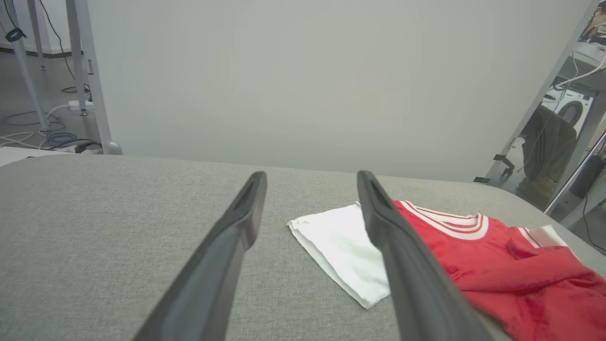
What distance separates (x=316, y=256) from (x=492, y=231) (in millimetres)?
313

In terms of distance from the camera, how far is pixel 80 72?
115.7cm

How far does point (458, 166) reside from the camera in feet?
2.472

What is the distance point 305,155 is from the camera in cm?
68.6

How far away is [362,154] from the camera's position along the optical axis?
0.698m

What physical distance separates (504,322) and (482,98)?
0.616 metres

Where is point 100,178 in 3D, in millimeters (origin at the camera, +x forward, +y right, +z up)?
(321, -289, -23)

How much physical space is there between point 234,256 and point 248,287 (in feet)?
0.585

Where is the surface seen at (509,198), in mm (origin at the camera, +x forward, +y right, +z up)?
(541, 500, -89)

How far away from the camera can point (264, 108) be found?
1.986ft

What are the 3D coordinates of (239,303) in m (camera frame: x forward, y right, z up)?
(0.206, -0.057, -0.128)

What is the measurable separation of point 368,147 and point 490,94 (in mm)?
367

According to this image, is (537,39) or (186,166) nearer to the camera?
(186,166)

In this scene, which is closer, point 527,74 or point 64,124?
point 527,74

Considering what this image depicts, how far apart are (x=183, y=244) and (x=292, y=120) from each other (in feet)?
1.452

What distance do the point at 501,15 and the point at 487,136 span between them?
1.105 feet

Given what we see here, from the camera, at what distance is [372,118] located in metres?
0.642

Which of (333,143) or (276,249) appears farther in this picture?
(333,143)

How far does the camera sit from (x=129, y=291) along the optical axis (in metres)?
0.197

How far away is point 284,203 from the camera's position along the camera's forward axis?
1.116 ft

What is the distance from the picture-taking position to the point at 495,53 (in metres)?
0.578

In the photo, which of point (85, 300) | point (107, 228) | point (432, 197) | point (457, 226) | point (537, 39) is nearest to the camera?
point (85, 300)

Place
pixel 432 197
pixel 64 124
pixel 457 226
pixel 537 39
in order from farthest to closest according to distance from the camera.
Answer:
pixel 64 124 > pixel 537 39 > pixel 432 197 > pixel 457 226
